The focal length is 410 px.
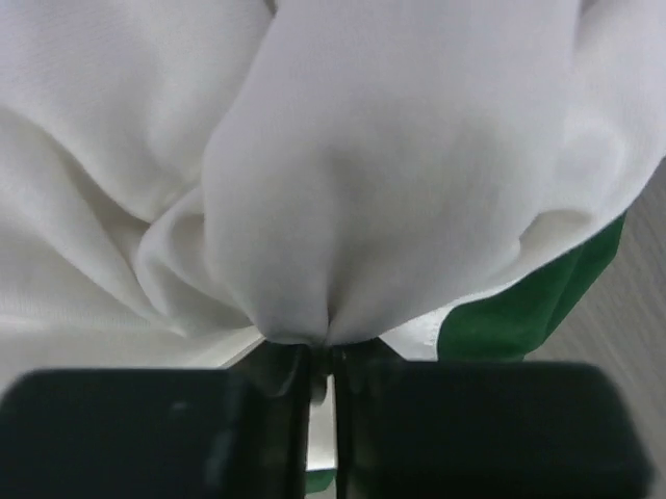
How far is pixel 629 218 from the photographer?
0.28 metres

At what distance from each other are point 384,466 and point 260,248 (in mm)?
78

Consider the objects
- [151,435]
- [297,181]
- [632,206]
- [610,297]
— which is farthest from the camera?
[610,297]

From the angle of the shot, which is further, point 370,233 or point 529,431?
point 370,233

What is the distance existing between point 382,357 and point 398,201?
4.5 cm

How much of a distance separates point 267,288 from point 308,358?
0.076ft

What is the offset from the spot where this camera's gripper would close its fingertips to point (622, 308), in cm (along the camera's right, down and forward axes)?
(22.2, 2.4, 15.6)

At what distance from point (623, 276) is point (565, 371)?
0.33m

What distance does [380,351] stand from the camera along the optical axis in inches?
3.56

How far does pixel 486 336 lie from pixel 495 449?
154 millimetres

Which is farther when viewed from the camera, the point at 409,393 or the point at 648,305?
the point at 648,305

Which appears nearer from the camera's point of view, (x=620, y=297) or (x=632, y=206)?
(x=632, y=206)

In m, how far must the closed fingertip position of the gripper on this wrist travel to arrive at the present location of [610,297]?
0.26

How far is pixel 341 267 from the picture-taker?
0.11 metres

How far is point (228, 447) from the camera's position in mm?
32

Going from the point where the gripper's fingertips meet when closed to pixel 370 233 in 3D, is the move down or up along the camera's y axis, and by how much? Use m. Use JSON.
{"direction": "up", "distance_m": 0.023}

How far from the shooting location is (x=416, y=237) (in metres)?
0.11

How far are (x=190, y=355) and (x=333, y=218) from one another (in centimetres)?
6.9

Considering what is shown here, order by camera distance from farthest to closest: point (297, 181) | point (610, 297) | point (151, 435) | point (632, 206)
point (610, 297)
point (632, 206)
point (297, 181)
point (151, 435)

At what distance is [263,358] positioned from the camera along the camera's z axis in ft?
0.28

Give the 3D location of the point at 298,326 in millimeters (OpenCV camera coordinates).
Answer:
(-9, 20, 107)

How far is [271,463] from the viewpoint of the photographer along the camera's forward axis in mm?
52

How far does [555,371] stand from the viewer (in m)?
0.04

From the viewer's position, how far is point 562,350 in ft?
1.02

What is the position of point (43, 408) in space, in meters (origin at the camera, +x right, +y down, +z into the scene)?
(-0.023, 0.012, 0.031)

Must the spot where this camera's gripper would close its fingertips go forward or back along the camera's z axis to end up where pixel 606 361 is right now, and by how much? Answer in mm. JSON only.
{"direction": "forward", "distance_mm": 170}

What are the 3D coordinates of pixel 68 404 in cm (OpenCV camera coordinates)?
(-2.1, 1.2, 3.2)
